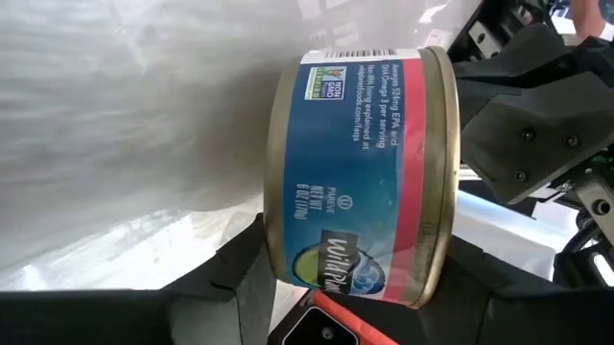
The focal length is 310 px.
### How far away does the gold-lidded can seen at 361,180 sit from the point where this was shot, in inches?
2.8 inches

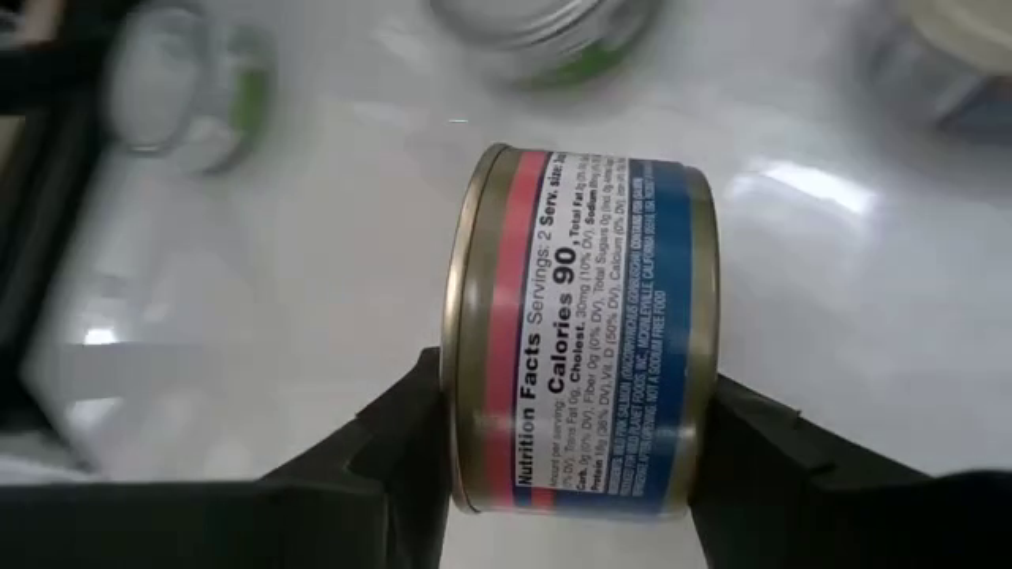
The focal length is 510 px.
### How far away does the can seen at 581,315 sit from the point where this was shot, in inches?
3.1 inches

